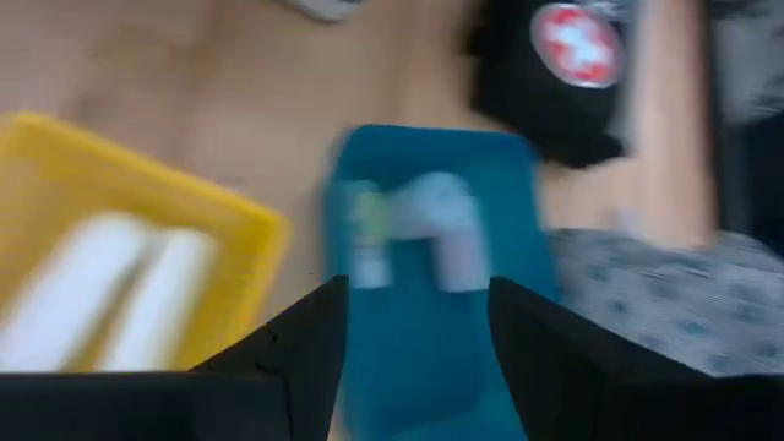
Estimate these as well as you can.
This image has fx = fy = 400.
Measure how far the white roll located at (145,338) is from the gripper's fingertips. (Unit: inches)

5.7 in.

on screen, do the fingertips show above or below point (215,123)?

Below.

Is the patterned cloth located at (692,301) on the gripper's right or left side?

Right.

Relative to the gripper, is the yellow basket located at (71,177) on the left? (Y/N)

Y.

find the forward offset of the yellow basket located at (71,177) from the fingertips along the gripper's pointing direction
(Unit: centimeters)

8.9 cm.

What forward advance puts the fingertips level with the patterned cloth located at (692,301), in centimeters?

13.3 cm.

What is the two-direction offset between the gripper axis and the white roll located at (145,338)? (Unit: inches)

Left 4.8 in / down 2.2 in.

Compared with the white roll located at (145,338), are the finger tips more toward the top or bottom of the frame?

Top.

